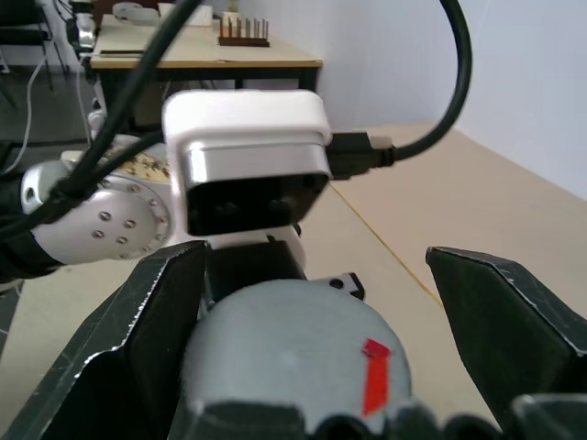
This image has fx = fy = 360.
What's farther from the viewpoint: the spot at pixel column 235, row 172 or the spot at pixel column 129, row 323?
the spot at pixel column 235, row 172
Is the spot at pixel column 137, row 255 nearer the camera than the spot at pixel column 225, row 233 is?
no
Work out how far the spot at pixel column 192, row 307 is from the spot at pixel column 250, row 143.
roughly 4.6 cm
How far away does the spot at pixel column 526, row 329 sit from the point where this was shot?
roughly 6.4 cm
Estimate depth: the spot at pixel column 192, row 307.
roughly 8.4 cm
